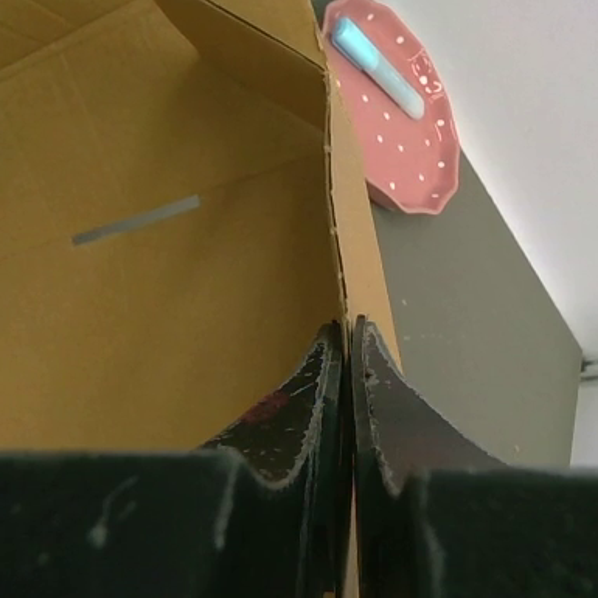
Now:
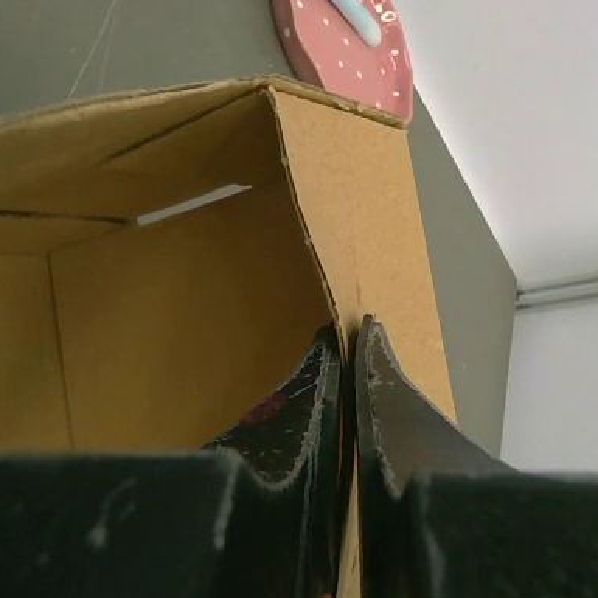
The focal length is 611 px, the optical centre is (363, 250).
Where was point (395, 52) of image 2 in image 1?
[440, 122]
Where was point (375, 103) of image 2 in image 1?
[417, 175]
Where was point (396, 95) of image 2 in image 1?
[441, 166]
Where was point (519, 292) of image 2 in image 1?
[585, 363]
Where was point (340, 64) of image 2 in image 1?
[380, 139]
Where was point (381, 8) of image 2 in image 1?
[426, 80]
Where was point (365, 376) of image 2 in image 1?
on the gripper
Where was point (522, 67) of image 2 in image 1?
[576, 132]
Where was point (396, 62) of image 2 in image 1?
[442, 133]
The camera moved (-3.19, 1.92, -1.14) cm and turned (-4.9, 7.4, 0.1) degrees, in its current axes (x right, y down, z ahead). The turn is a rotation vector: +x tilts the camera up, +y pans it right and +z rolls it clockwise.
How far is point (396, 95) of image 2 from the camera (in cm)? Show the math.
Match in image 1: (441, 166)
Lens distortion: small
Corrected for the turn = (441, 166) rotated by (4.9, -7.4, -0.1) degrees = (362, 113)
Disparity in x = 362 - 396 = -34 px
Pixels from centre = 362 - 363 = -1 px
Depth = (focal length * move right - pixels from centre * move ahead) / disparity = (611 * (-3.19) - (-1) * (-1.14)) / (-34) = (-1949.09 - 1.14) / (-34) = -1950.23 / (-34) = 57.4 cm
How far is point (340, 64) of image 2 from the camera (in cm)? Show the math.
Match in image 1: (380, 139)
Lens distortion: small
Corrected for the turn = (380, 139) rotated by (4.9, -7.4, -0.1) degrees = (300, 83)
Disparity in x = 300 - 340 = -40 px
Pixels from centre = 300 - 363 = -63 px
Depth = (focal length * move right - pixels from centre * move ahead) / disparity = (611 * (-3.19) - (-63) * (-1.14)) / (-40) = (-1949.09 - 71.82) / (-40) = -2020.91 / (-40) = 50.5 cm
